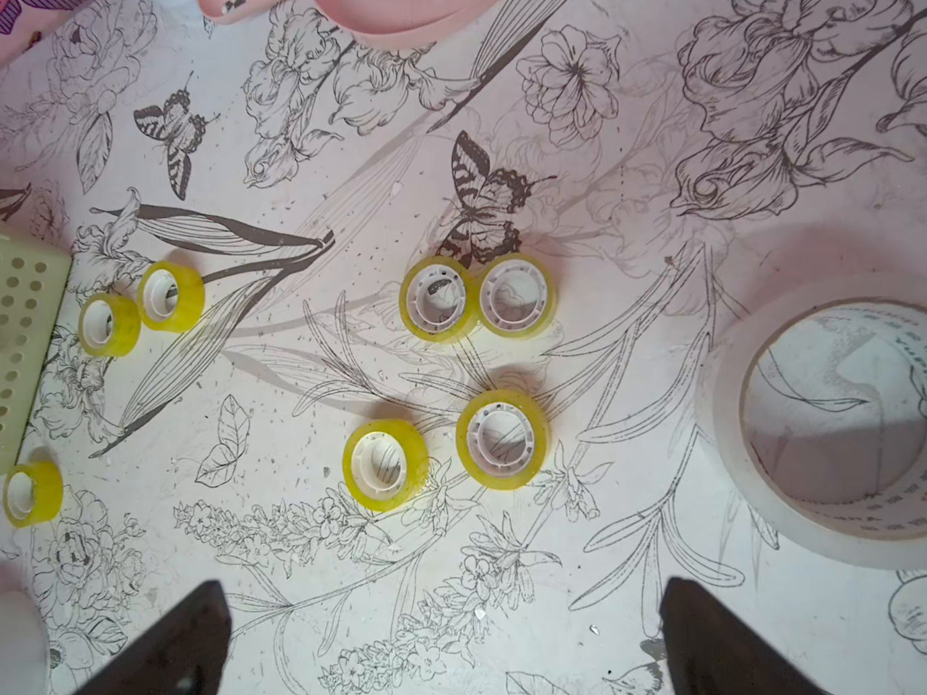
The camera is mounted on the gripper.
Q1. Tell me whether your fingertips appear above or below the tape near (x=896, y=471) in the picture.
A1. below

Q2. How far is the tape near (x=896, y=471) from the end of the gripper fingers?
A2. 0.215 m

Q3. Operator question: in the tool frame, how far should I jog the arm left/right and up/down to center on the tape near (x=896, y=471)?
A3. 0.191 m to the right, then 0.041 m down

